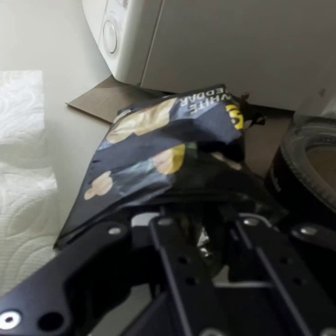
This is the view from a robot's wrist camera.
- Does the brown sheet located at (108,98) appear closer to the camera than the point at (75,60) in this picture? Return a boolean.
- true
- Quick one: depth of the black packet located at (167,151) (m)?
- 0.160 m
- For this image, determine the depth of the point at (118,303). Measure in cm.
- 11.8 cm
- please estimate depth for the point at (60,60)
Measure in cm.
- 38.6 cm
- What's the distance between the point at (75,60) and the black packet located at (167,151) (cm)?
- 28.8 cm
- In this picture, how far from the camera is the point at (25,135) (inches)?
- 7.8 in
